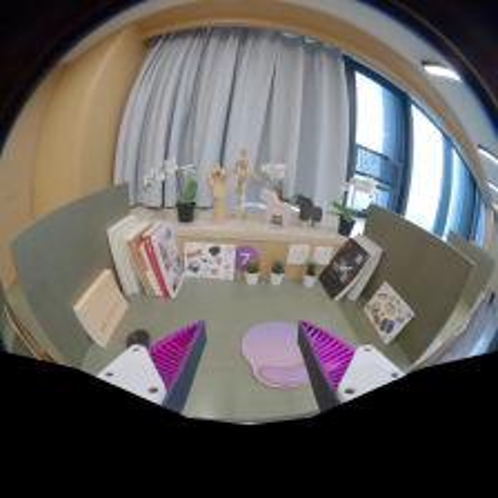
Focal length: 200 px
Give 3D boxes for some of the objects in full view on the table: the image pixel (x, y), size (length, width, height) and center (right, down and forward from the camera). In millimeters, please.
1. black computer mouse: [141, 336], [68, 60, 40], [-318, 263, 451] mm
2. purple mouse pad: [274, 356], [222, 169, 17], [71, 293, 492] mm

